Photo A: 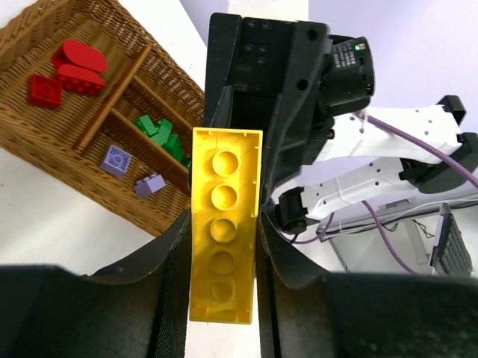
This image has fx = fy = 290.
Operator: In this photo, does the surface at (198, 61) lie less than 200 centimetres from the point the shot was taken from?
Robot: yes
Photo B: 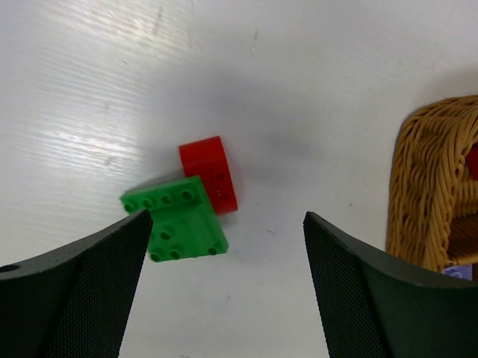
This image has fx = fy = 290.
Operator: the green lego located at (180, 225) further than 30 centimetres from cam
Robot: no
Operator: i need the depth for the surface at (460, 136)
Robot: around 18.6 centimetres
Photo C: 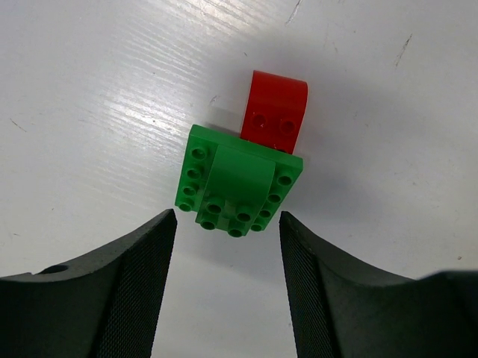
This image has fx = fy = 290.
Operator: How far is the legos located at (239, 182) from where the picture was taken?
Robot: around 14.3 centimetres
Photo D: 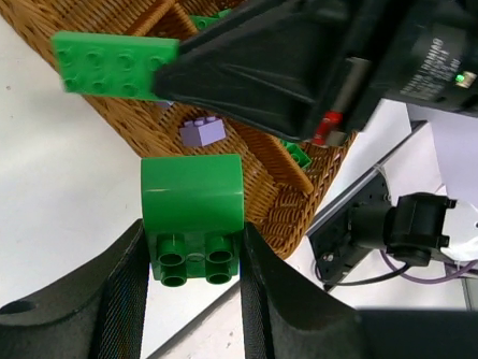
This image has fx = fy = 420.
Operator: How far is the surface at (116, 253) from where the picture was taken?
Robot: around 10.8 centimetres
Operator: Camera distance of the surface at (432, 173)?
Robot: around 80.7 centimetres
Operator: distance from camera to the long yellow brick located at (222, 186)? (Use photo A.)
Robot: around 13.8 centimetres
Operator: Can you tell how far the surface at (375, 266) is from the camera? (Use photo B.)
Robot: around 8.1 centimetres
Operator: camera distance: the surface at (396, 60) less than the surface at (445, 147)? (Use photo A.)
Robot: no
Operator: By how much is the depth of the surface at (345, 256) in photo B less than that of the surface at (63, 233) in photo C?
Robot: 12.2 centimetres
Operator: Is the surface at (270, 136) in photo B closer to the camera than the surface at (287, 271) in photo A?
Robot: no
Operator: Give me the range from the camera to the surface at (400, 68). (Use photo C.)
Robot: around 16.5 centimetres
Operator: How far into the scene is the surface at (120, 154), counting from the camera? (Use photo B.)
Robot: around 21.1 centimetres
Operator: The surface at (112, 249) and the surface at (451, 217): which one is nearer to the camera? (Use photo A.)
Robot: the surface at (112, 249)
